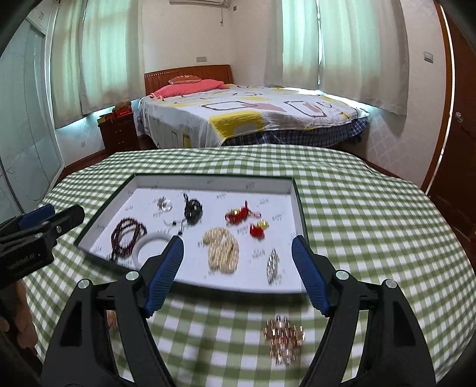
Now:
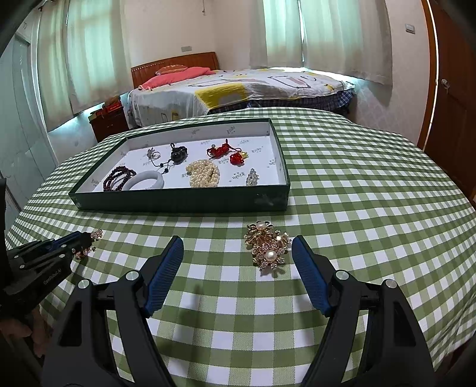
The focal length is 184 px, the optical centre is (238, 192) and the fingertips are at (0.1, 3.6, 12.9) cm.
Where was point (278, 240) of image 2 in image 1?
[294, 337]
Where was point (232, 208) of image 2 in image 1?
[251, 297]
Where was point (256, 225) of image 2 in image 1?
[275, 323]
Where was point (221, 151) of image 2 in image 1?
[240, 217]
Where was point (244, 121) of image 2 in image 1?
[265, 177]
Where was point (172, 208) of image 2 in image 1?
[190, 292]
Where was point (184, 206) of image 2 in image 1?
[202, 290]
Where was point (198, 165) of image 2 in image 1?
[215, 235]
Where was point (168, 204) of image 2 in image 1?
[186, 285]
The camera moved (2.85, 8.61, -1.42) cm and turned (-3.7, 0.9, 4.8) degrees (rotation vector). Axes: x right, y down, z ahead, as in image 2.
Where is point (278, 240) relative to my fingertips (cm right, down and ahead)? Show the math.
Same point in image 1: (294, 337)
Lens distortion: too large to triangulate
Depth by eye ≈ 15.0 cm
Right of the camera ≈ 3.4 cm
Down from the camera ≈ 4.2 cm
Offset = (right, down, depth) − fingertips = (3.4, 4.2, 15.0) − (0.1, 3.6, 12.9) = (3.3, 0.6, 2.1) cm
Between the fingers? no
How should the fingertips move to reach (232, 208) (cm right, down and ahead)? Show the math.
Same point in image 1: (251, 297)
Lens distortion: too large to triangulate
Depth by eye ≈ 19.3 cm
Right of the camera = (x − centre x) × depth / focal length = (232 − 238) × 19.3 / 184 = -0.6 cm
Down from the camera = (y − centre y) × depth / focal length = (208 − 192) × 19.3 / 184 = 1.7 cm
Offset = (right, down, depth) − fingertips = (-0.6, 1.7, 19.3) − (0.1, 3.6, 12.9) = (-0.7, -1.9, 6.4) cm
Between the fingers? no
